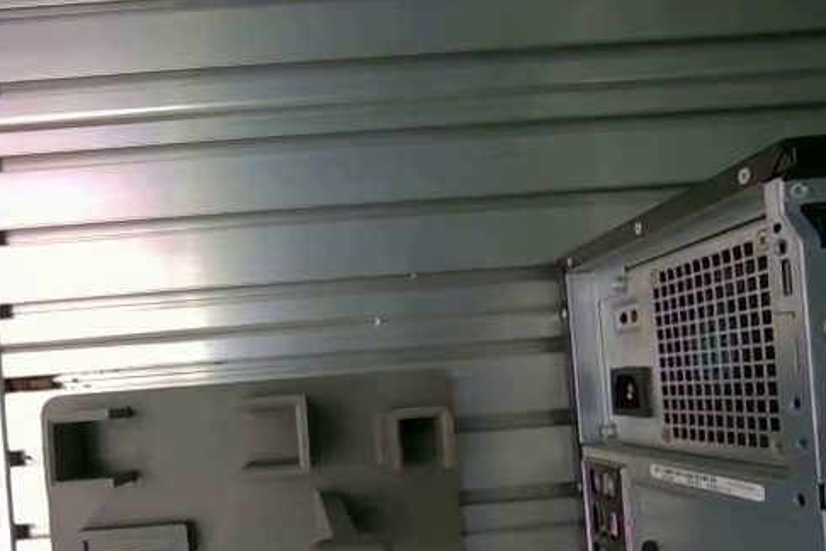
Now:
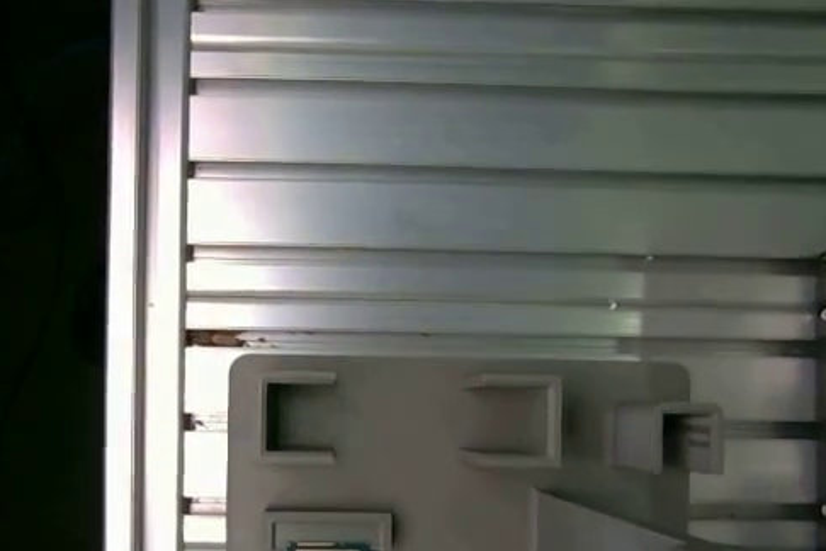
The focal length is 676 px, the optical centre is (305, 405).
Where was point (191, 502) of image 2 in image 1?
[27, 528]
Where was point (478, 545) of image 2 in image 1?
[273, 545]
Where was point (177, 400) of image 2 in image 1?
[2, 441]
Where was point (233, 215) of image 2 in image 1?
[37, 274]
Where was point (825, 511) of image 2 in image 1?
[579, 487]
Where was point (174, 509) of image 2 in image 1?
[8, 536]
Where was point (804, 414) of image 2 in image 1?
[561, 402]
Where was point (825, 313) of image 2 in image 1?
[564, 312]
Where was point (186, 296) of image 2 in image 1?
[1, 350]
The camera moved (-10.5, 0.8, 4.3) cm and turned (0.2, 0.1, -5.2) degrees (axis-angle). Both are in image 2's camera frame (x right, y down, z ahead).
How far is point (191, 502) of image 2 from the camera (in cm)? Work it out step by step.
Match in image 1: (27, 528)
Lens distortion: small
With the camera's turn undone = (27, 528) rotated by (-0.2, -0.1, 5.2) degrees = (15, 505)
Shift in x = 15 - 191 = -176 px
Pixels from centre = 15 - 305 = -290 px
Depth = (focal length × move right - pixels from centre × move ahead) / shift = (676 × (-10.5) - (-290) × 4.3) / (-176) = (-7098 - (-1247)) / (-176) = -5851 / (-176) = 33.2 cm
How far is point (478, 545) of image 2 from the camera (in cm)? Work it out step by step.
Match in image 1: (273, 545)
Lens distortion: small
With the camera's turn undone = (273, 545) rotated by (-0.2, -0.1, 5.2) degrees = (259, 544)
Shift in x = 259 - 478 = -219 px
Pixels from centre = 259 - 305 = -46 px
Depth = (focal length × move right - pixels from centre × move ahead) / shift = (676 × (-10.5) - (-46) × 4.3) / (-219) = (-7098 - (-197.8)) / (-219) = -6900.2 / (-219) = 31.5 cm
